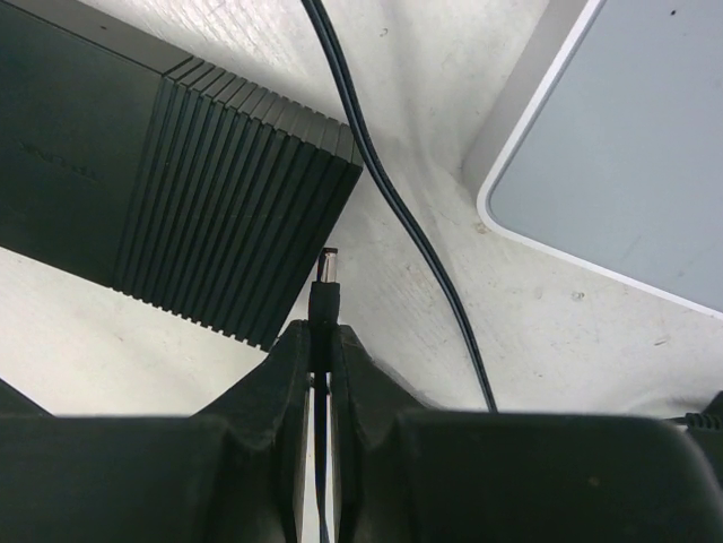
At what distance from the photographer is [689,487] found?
3.2 cm

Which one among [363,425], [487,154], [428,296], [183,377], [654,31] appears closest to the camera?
[363,425]

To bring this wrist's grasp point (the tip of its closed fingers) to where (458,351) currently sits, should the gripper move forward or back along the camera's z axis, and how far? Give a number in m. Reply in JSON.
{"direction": "forward", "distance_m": 0.033}

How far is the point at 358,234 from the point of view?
0.156 m

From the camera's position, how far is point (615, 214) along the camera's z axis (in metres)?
0.128

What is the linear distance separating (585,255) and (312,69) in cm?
8.8

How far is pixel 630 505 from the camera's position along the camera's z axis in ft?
0.102

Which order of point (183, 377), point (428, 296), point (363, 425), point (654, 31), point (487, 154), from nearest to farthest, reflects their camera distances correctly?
point (363, 425) → point (654, 31) → point (487, 154) → point (428, 296) → point (183, 377)

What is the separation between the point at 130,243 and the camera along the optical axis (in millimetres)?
127

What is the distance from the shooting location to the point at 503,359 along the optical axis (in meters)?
0.184

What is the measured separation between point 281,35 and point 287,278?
0.063 m

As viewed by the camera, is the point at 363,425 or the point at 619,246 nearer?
the point at 363,425

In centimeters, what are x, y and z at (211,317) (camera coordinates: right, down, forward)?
(-4.3, 1.3, 13.9)

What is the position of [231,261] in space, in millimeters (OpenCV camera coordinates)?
(-35, -3, 129)

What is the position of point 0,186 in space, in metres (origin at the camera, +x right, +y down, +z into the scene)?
(-0.092, -0.022, 0.118)

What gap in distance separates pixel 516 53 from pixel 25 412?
23.3 centimetres

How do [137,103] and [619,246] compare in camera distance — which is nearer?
[137,103]

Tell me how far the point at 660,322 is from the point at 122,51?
7.21 inches

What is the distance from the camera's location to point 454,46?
0.417ft

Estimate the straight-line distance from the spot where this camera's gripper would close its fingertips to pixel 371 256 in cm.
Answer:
3.0

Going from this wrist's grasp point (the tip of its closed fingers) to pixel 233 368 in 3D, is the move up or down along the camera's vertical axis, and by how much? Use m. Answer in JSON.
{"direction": "down", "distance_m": 0.019}

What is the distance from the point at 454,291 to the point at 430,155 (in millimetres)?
47

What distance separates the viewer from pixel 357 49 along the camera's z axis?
0.127 metres

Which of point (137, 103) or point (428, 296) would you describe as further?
point (428, 296)

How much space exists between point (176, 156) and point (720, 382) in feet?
0.668

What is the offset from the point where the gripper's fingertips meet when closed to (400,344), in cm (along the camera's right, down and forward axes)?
(2.7, 0.9, 3.2)

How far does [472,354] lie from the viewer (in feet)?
0.591
